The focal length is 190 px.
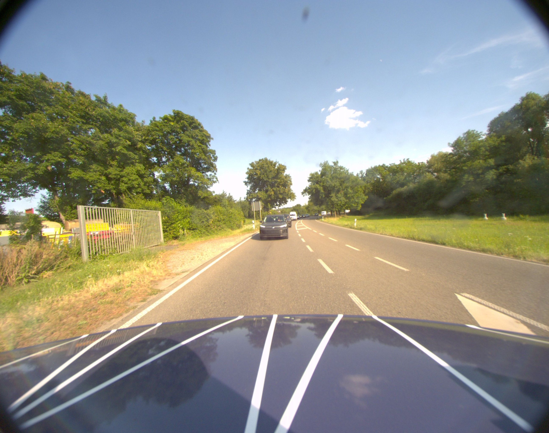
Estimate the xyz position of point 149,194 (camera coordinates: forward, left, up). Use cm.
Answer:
(2903, 1897, 368)

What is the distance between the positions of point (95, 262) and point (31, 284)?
112 inches

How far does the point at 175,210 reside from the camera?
15.5m

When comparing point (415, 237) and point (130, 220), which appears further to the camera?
point (130, 220)

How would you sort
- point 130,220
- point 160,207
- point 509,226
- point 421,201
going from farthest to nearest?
point 421,201, point 509,226, point 160,207, point 130,220

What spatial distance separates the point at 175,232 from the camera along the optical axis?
51.1 ft

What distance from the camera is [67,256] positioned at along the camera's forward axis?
8.19 meters

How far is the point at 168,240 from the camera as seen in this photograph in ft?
48.9

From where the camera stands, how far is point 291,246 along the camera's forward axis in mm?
9983

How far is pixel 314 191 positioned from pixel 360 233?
33.2 metres

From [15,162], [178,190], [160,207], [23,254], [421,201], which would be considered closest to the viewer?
[23,254]

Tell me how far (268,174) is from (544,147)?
49.5 metres

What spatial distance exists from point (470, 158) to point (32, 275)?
51071mm

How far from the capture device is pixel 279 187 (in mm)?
45940

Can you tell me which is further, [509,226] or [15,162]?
[509,226]

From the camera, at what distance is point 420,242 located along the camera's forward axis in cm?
1027

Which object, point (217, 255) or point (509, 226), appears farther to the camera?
point (509, 226)

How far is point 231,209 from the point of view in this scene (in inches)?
1020

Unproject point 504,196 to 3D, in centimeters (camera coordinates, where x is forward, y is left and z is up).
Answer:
(3094, -3671, 354)

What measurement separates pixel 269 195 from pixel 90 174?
87.8 ft

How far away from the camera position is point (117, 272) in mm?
6152

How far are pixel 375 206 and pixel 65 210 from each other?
82094 millimetres

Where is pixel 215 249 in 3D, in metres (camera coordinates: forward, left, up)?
(10.22, 3.18, -1.64)
